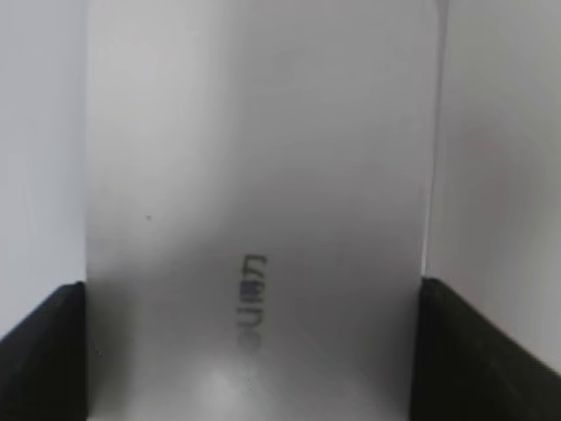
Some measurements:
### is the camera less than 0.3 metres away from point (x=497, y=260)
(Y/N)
Y.

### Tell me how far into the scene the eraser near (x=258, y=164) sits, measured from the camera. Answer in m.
0.105 metres.

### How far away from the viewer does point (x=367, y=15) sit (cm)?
10.4 centimetres.

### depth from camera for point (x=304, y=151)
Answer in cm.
10.5 centimetres.

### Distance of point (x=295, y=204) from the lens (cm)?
10.6 centimetres.

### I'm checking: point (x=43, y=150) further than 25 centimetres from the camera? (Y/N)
N.

